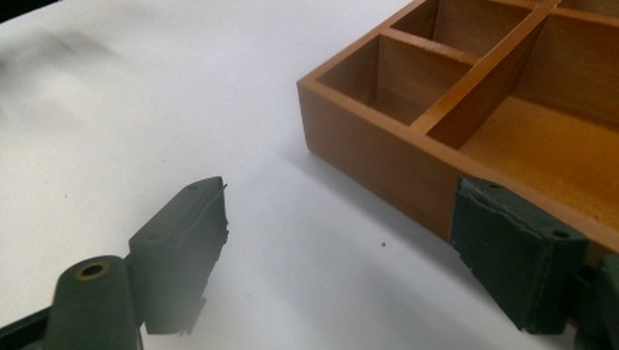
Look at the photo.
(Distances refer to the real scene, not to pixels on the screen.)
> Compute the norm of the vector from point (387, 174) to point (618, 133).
13.5 cm
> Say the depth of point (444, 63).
15.9 cm
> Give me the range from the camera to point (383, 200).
16.9 cm
